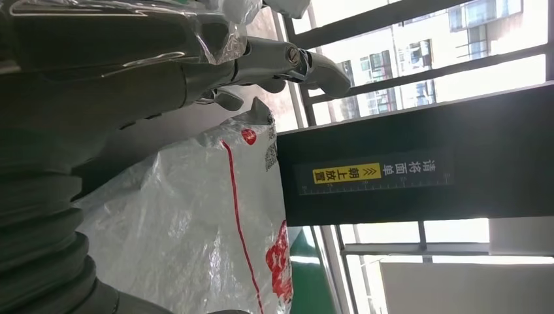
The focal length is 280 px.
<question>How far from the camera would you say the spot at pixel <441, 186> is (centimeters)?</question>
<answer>33.2 centimeters</answer>
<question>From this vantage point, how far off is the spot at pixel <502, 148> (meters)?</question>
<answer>0.304 meters</answer>
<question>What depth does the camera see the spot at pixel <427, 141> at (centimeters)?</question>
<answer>33.0 centimeters</answer>
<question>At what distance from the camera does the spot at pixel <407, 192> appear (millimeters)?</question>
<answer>347 millimeters</answer>
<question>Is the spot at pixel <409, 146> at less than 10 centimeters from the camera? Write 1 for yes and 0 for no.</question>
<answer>0</answer>
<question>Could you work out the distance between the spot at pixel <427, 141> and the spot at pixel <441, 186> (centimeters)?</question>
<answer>5.7 centimeters</answer>
